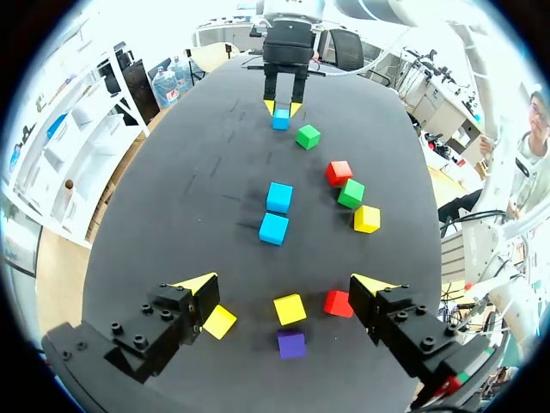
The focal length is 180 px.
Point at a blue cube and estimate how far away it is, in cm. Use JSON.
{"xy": [273, 224], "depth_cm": 22.6}
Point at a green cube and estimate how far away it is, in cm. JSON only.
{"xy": [308, 137], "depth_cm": 29.3}
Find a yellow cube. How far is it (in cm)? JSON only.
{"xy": [289, 307], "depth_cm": 18.6}
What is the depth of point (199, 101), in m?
0.37
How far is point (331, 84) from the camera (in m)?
0.45
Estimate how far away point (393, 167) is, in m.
0.33
